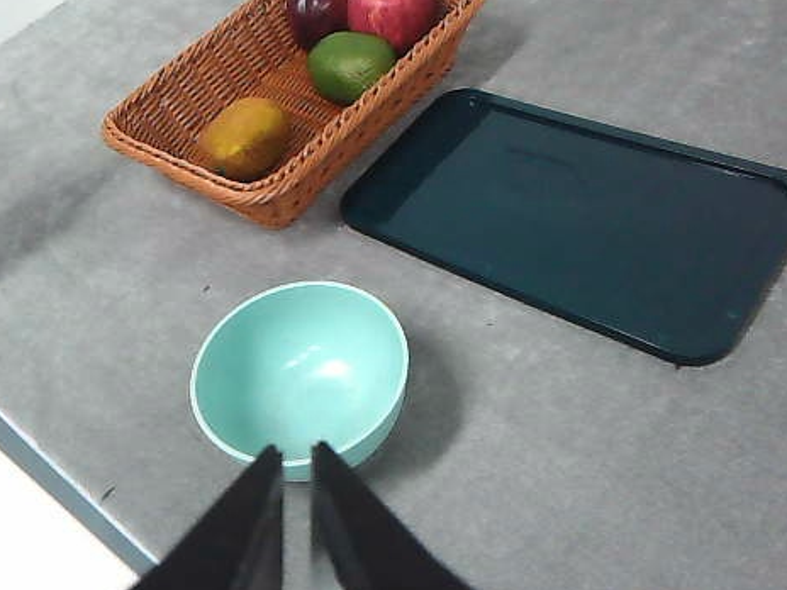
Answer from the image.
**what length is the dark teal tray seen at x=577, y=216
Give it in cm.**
around 27.0 cm

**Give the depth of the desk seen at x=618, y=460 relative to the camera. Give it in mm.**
Its depth is about 393 mm.

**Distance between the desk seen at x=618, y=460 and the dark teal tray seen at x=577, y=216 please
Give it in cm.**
Close to 17.3 cm.

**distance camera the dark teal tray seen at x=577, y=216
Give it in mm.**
499 mm, roughly.

